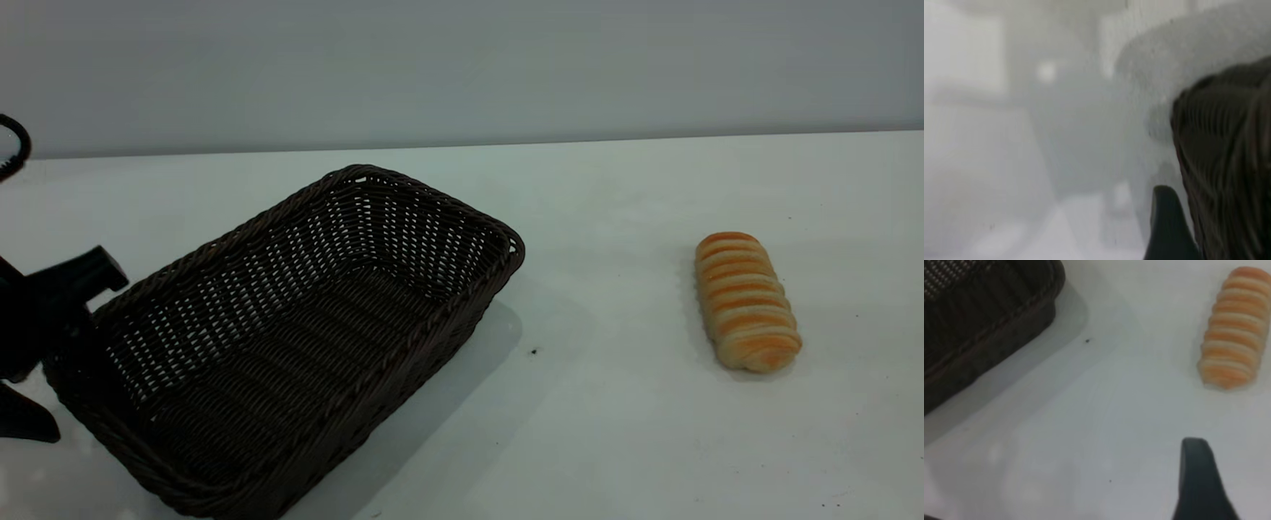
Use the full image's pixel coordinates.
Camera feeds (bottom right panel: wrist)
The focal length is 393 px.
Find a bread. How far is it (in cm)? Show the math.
Position in the image: (1236, 325)
Edge pixels: (1221, 388), (1255, 268)
Size in pixels = √((1255 − 1221)² + (388 − 268)²) = 125 px
True size ≈ 14.4 cm
Distance = focal length × true size ÷ size in pixels = 393 × 14.4 ÷ 125 = 45.3 cm
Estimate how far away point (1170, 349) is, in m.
0.470
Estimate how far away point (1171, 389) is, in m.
0.450
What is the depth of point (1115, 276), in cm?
52.7
